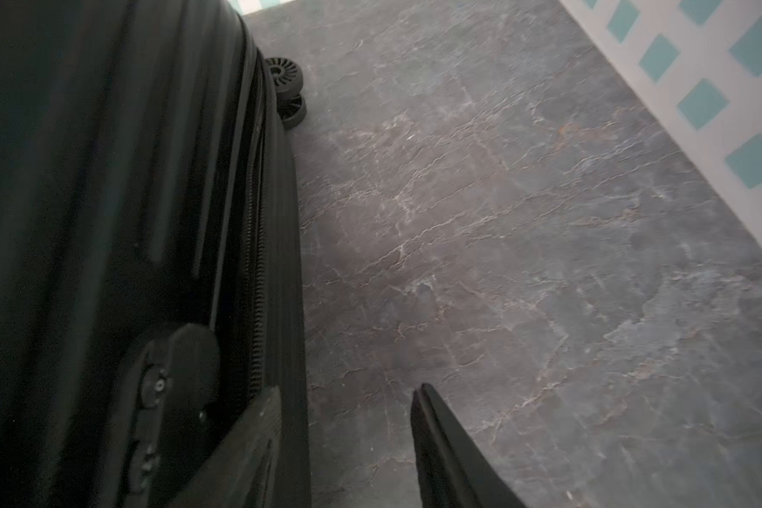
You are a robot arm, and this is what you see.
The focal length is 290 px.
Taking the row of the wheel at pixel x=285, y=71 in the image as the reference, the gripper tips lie below it.
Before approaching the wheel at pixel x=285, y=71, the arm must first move 7 centimetres to the left and 11 centimetres up.
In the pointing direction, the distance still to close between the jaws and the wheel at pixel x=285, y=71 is 30 centimetres.
